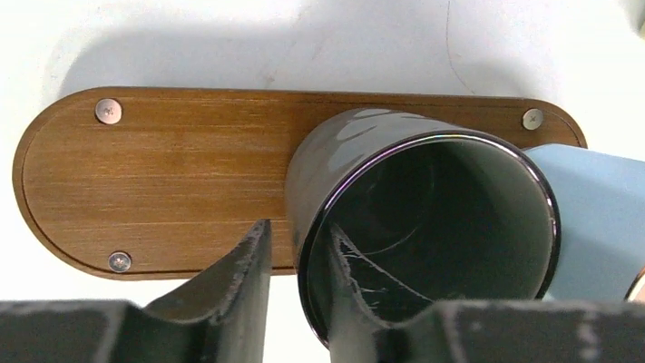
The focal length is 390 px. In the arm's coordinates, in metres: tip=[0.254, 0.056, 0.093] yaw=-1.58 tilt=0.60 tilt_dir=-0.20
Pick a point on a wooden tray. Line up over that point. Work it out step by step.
Wooden tray: pixel (154, 186)
Going straight down, the gripper lands at: (296, 232)
Offset right in the picture ≈ -0.064 m
Offset up in the picture ≈ 0.004 m
Picture right, in the arm's axes = (cos(yaw), sin(yaw)) = (cos(-1.58), sin(-1.58)) = (-0.009, -1.000)
Picture up, in the arm's axes = (-sin(yaw), cos(yaw)) = (1.000, -0.009)
Move = offset right × picture right + offset up × picture up = -0.064 × (-0.009, -1.000) + 0.004 × (1.000, -0.009) = (0.005, 0.064) m
Target = tip + move = (0.254, 0.056) + (0.005, 0.064) = (0.259, 0.120) m
Distance to move = √(0.005² + 0.064²) = 0.064 m
Lined up already (within 0.02 m)? 0.064 ≥ 0.02, so no
